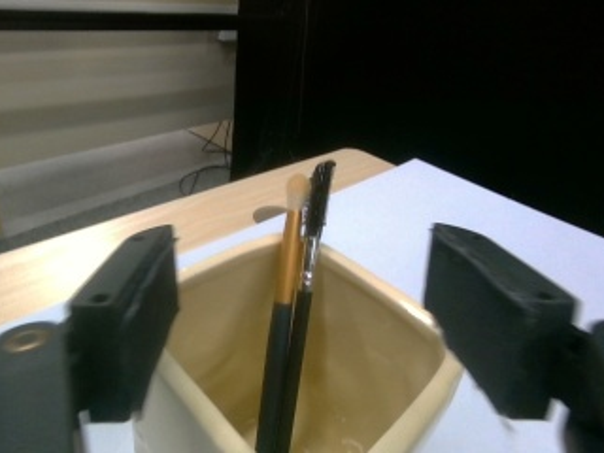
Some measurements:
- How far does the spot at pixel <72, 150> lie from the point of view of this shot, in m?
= 1.3
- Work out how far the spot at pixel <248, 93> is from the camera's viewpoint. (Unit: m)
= 1.3
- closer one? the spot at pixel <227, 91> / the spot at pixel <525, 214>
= spot at pixel <525, 214>
